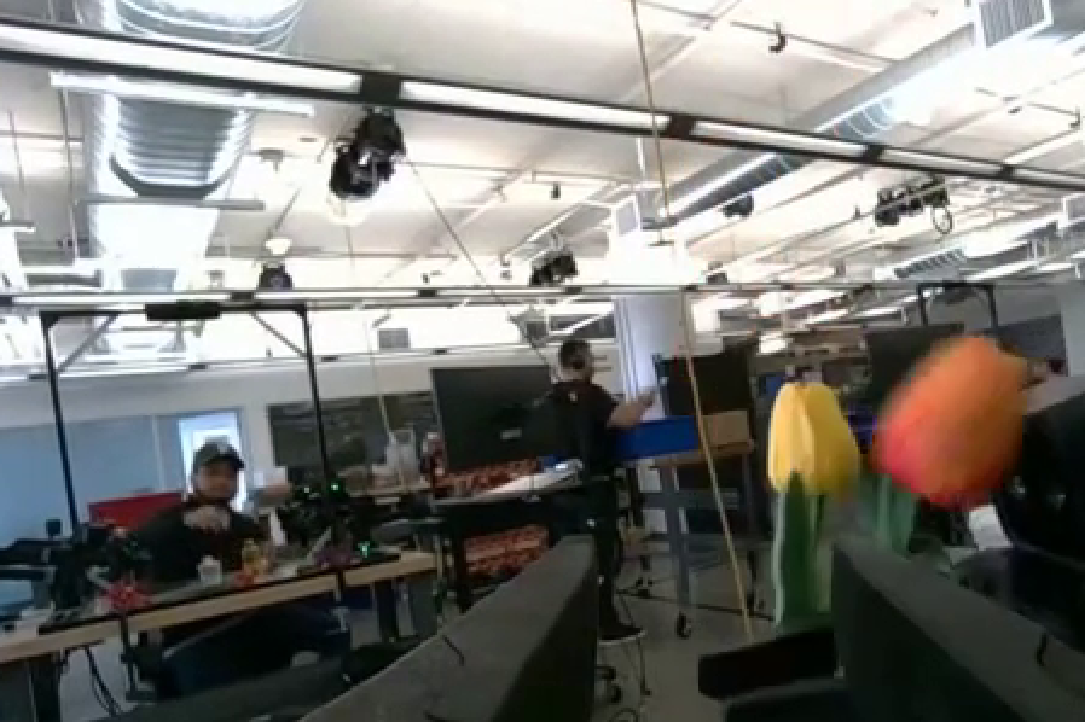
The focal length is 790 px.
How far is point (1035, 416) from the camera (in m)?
0.193
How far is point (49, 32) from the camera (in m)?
2.046
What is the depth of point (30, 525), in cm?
457.7
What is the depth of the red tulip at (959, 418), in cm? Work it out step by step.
Real size ≈ 4.3 cm
Edge pixels: (914, 489), (1002, 351)
Size in pixels = √((1002 - 914)² + (489 - 351)²) = 164 px
Depth = focal length × real size / size in pixels = 790 × 4.3 / 164 = 20.7 cm
